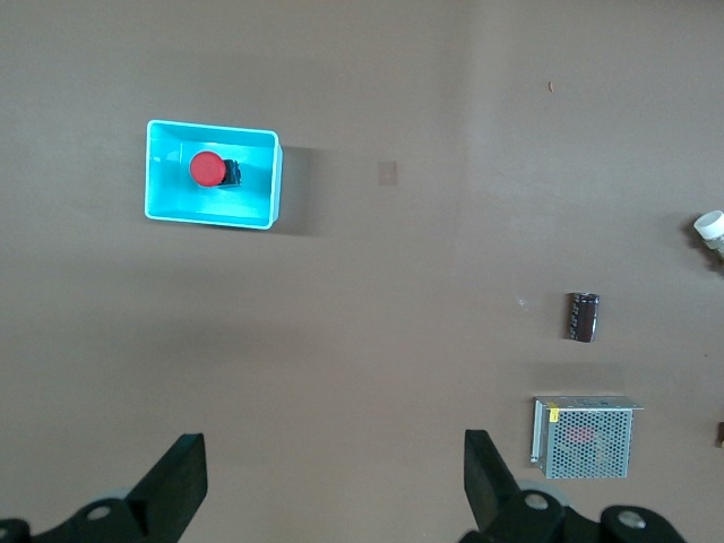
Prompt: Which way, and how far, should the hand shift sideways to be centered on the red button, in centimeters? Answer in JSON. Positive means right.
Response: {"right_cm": -16.1}

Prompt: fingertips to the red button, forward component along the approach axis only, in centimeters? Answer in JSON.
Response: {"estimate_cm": 32.3}

